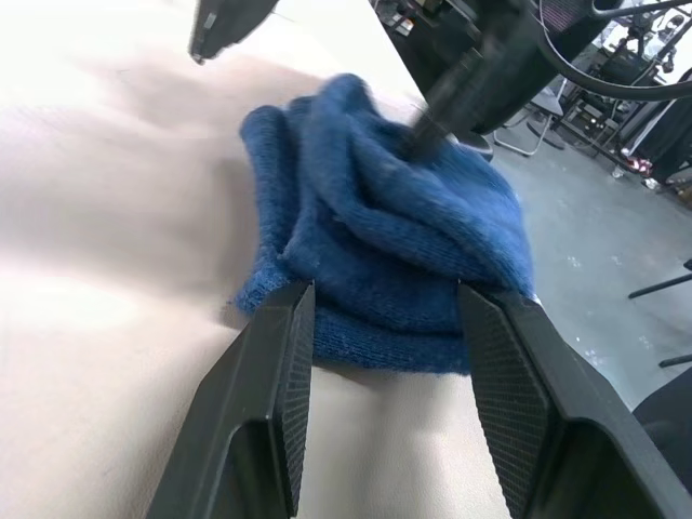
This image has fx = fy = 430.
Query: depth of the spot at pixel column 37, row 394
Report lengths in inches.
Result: Roughly 2.9 in from the viewpoint.
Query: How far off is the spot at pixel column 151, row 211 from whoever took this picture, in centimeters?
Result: Somewhere near 11.1 cm.
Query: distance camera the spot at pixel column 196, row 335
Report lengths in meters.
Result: Close to 0.092 m.
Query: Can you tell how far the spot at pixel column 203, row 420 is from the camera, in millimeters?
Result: Looks like 64 mm.
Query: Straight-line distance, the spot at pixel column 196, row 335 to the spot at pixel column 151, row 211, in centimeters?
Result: It's about 3.9 cm.
